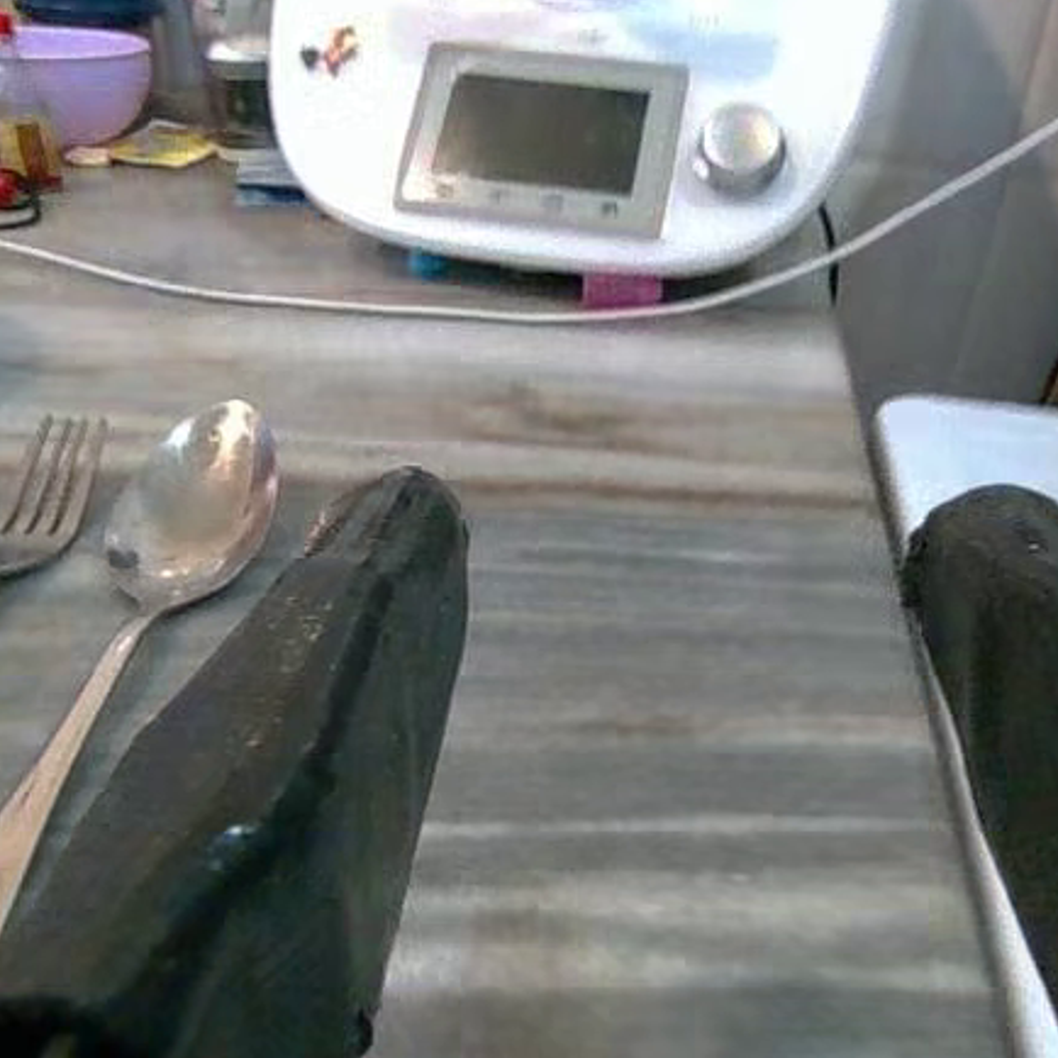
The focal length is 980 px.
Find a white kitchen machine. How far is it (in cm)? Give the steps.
Pixel: (581, 84)
Edge pixels: (271, 85), (871, 85)
Size in the image = 871 - 271 = 600 px
True size ~ 28.1 cm
Depth = focal length * true size / size in the image = 980 * 28.1 / 600 = 45.9 cm
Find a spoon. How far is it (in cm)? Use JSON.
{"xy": [191, 518], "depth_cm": 26.2}
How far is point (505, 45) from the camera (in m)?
0.458
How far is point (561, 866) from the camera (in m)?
0.176
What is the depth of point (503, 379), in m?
0.362
